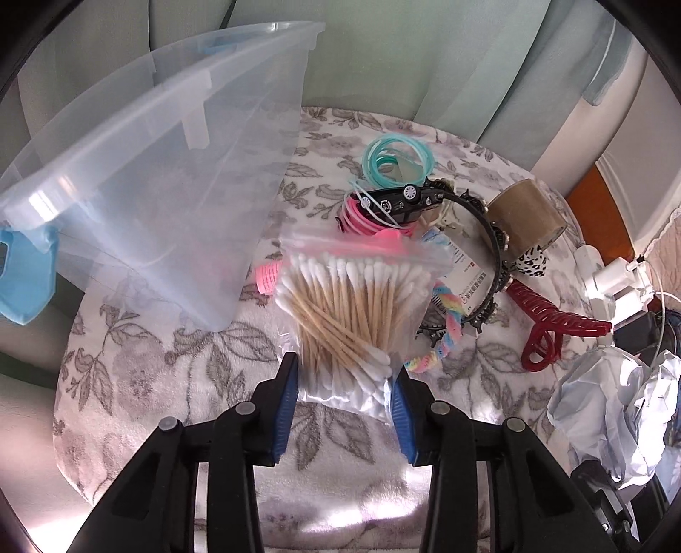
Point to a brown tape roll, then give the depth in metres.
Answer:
[524, 217], 0.172 metres

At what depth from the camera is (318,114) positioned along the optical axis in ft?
1.063

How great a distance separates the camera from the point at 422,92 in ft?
0.888

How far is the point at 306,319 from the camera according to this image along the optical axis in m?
0.110

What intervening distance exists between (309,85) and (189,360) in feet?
1.213

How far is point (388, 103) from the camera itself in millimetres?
303

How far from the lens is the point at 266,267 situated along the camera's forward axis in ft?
0.588

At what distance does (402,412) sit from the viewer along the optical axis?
8.1cm

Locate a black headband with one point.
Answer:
(494,251)

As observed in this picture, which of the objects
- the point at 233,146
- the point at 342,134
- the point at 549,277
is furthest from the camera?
the point at 342,134

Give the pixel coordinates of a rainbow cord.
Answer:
(453, 328)

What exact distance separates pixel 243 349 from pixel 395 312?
11.6 cm

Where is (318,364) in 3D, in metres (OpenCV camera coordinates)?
(-0.008, 0.029, 0.102)

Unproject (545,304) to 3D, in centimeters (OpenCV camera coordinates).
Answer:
(17.8, 1.1, 17.1)

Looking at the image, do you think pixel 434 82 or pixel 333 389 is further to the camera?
pixel 434 82

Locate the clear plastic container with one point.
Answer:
[162, 170]

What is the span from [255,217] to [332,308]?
4.71 inches

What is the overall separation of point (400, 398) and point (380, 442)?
0.090 metres

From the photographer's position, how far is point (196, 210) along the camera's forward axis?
9.6cm

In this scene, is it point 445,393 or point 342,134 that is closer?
point 445,393

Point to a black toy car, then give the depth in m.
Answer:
(400, 202), 0.181 m

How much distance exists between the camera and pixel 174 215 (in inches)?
3.15
